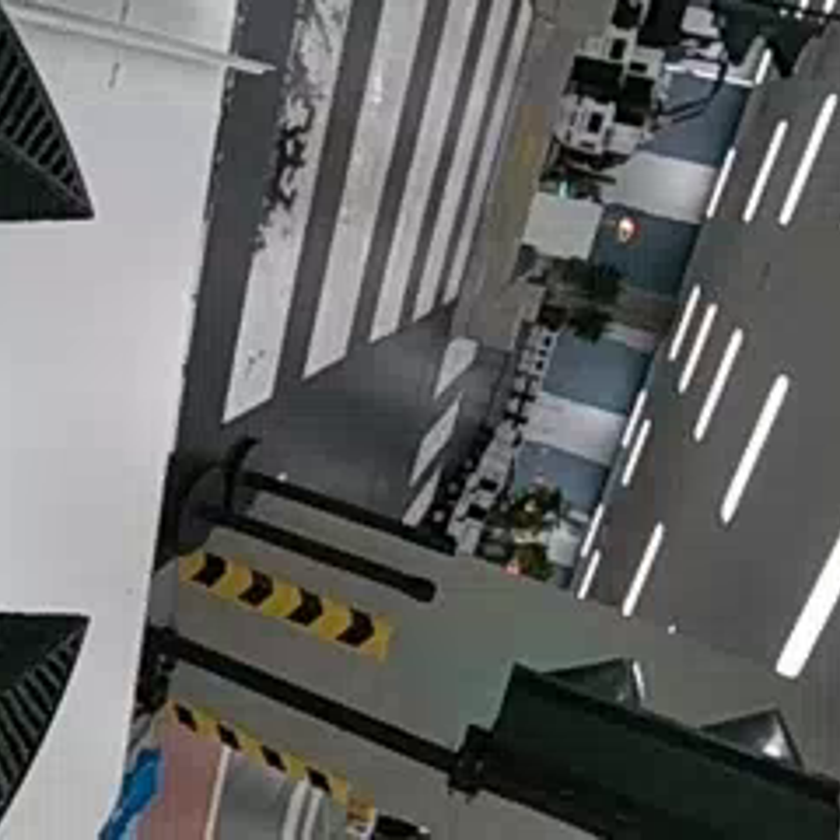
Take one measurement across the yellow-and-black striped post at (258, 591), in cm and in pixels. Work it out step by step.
Actual size ≈ 78.0 cm
Edges: (185, 562), (390, 643)
Size in the image = sqrt((390 - 185)^2 + (643 - 562)^2) = 220 px
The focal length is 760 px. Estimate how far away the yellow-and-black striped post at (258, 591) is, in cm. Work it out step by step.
Depth = focal length * actual size / size in the image = 760 * 78.0 / 220 = 269.5 cm
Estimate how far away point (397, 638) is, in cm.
263.6
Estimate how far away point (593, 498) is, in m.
14.90
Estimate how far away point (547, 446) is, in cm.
1512.2
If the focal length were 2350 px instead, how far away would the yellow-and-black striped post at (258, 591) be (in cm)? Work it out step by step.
Depth = focal length * actual size / size in the image = 2350 * 78.0 / 220 = 833.2 cm
